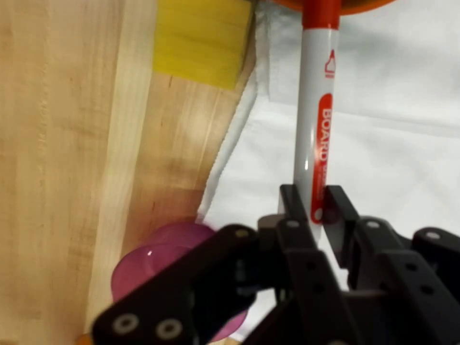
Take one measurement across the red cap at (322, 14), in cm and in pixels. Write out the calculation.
Physical size ≈ 1.5 cm
Opposite edges: (303, 14), (339, 14)
Size in pixels = 339 - 303 = 36 px
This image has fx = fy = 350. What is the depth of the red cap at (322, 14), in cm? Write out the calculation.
Depth = focal length × physical size / size in pixels = 350 × 1.5 / 36 = 14.6 cm
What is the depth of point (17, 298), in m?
0.397
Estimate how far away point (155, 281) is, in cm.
9.4
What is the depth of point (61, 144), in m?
0.299
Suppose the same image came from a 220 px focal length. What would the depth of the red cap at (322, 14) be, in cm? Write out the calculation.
Depth = focal length × physical size / size in pixels = 220 × 1.5 / 36 = 9.2 cm
